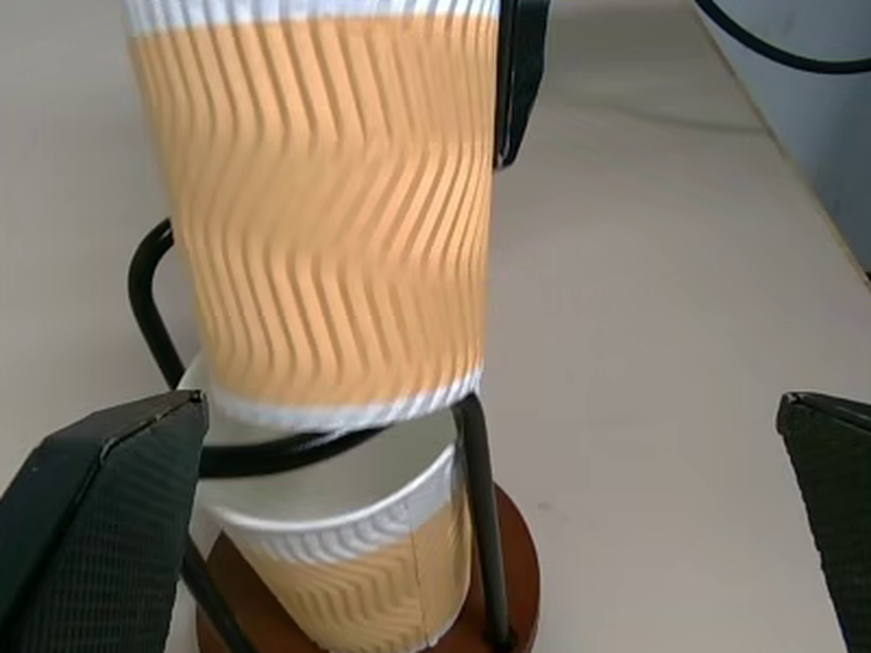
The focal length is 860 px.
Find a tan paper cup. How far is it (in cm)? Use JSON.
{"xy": [314, 3], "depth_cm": 12.0}
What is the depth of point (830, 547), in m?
0.093
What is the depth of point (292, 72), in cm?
12.4
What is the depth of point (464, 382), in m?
0.156
